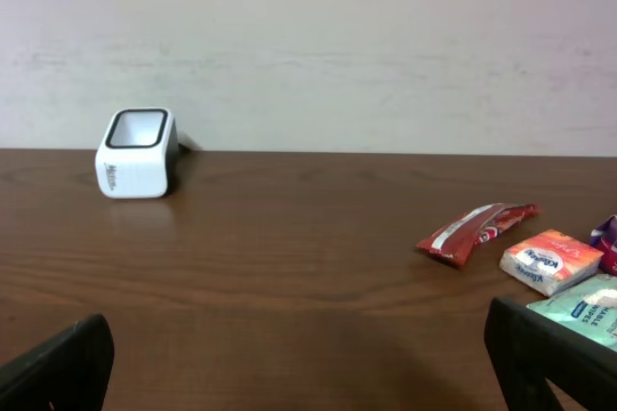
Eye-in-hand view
Operator: From the tips of the fingers, how far forward along the approach axis is the white barcode scanner in mm?
Robot: Looks like 366 millimeters.
Operator: Which way must you shift to be aligned with the red wrapper @ column 479, row 226: left or right?
Robot: Hmm, right.
Operator: What's the camera depth reading for the red wrapper @ column 479, row 226 in mm?
Robot: Estimated at 383 millimeters.
Operator: How far apart are the fingertips and the teal packet in mm?
Robot: Approximately 301 millimeters.
